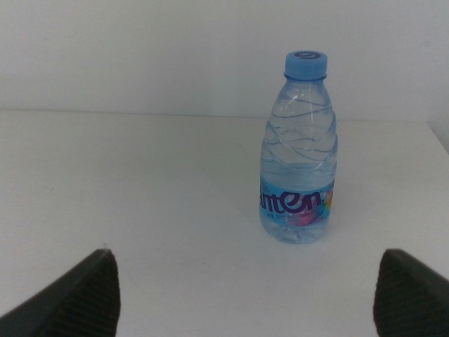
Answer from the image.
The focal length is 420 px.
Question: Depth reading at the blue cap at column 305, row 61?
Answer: approximately 0.311 m

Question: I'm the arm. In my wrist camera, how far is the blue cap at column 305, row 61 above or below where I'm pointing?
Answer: up: 0.040 m

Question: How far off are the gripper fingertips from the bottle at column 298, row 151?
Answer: approximately 0.233 m

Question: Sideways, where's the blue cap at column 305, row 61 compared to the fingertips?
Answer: right: 0.052 m

